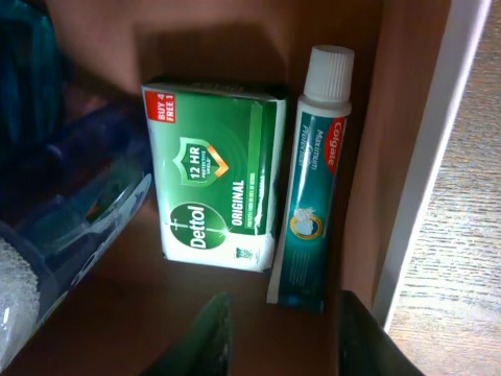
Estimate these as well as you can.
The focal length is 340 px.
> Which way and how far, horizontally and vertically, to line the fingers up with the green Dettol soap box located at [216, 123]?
Left by 0.9 inches, then up by 1.5 inches
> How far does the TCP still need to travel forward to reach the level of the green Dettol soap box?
Around 2.3 inches
